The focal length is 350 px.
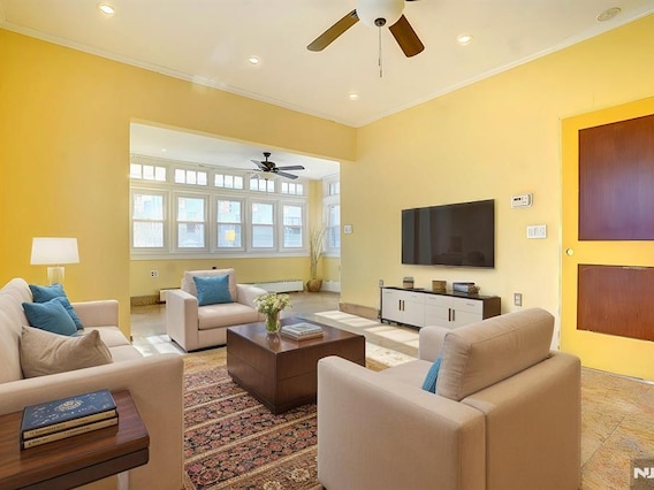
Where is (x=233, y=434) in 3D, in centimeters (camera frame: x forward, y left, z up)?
(221, 59, -120)

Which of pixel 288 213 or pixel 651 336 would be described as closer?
pixel 651 336

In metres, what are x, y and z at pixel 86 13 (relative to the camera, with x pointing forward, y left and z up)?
(3.12, 2.12, 2.05)

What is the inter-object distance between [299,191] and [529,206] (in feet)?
20.4

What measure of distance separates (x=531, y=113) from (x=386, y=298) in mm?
2938

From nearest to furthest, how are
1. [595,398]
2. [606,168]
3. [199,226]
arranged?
[595,398] < [606,168] < [199,226]

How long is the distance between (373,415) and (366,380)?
0.13 meters

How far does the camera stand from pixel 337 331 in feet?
10.1

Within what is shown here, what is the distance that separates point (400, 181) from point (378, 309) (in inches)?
80.3

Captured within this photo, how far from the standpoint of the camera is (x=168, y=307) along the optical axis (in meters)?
4.31

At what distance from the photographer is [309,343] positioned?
107 inches

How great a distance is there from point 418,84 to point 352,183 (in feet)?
6.79

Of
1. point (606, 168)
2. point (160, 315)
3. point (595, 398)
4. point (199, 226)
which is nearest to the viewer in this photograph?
point (595, 398)

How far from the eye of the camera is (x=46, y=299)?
2695mm

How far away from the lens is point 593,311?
10.7ft

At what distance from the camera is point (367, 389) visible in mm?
1374

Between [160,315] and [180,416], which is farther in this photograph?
[160,315]

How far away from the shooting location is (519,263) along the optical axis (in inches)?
152

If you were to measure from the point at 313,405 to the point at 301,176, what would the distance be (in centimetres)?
699

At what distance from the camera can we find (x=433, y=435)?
112 cm

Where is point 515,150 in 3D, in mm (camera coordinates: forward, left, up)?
(3877, -2132, 1075)

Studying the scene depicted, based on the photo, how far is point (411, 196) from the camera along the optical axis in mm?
5073

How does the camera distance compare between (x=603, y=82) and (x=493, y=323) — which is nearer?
(x=493, y=323)
